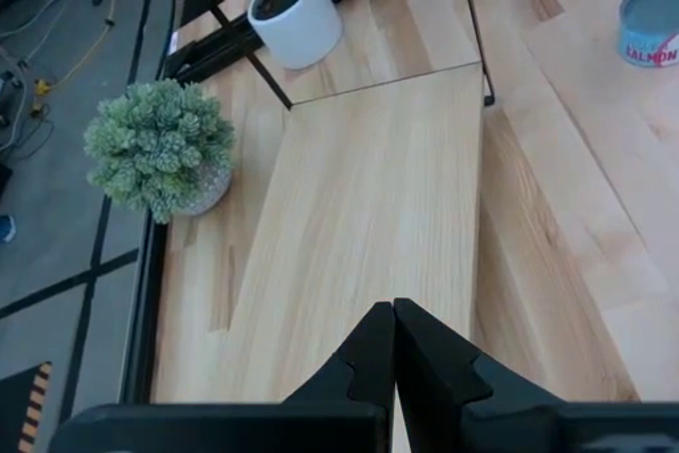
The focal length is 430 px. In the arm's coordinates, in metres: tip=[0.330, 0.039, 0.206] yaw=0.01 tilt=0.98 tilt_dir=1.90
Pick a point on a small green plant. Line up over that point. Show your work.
Small green plant: pixel (158, 132)
Spot straight below the gripper: (511, 433)
Gap right in the image ≈ -0.257 m
Gap up in the image ≈ 0.269 m
Image right, in the arm's axes = (cos(yaw), sin(yaw)) = (cos(0.01), sin(0.01)) = (1.000, 0.010)
Image up, in the arm's axes = (-sin(yaw), cos(yaw)) = (-0.010, 1.000)
Move = gap right * image right + gap up * image up = -0.257 * (1.000, 0.010) + 0.269 * (-0.010, 1.000) = (-0.260, 0.266) m
Target = tip + move = (0.330, 0.039) + (-0.260, 0.266) = (0.070, 0.305) m
Length of the move = sqrt((-0.260)^2 + 0.266^2) = 0.372 m
Lined up to begin with (within 0.02 m)? 0.372 >= 0.02, so no
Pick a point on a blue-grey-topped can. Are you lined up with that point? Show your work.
Blue-grey-topped can: pixel (666, 25)
Spot straight below the gripper: (511, 433)
Gap right in the image ≈ 0.169 m
Gap up in the image ≈ 0.263 m
Image right, in the arm's axes = (cos(yaw), sin(yaw)) = (cos(0.01), sin(0.01)) = (1.000, 0.010)
Image up, in the arm's axes = (-sin(yaw), cos(yaw)) = (-0.010, 1.000)
Move = gap right * image right + gap up * image up = 0.169 * (1.000, 0.010) + 0.263 * (-0.010, 1.000) = (0.166, 0.265) m
Target = tip + move = (0.330, 0.039) + (0.166, 0.265) = (0.496, 0.304) m
Length of the move = sqrt(0.166^2 + 0.265^2) = 0.313 m
Lined up (within 0.02 m)? 0.313 >= 0.02, so no
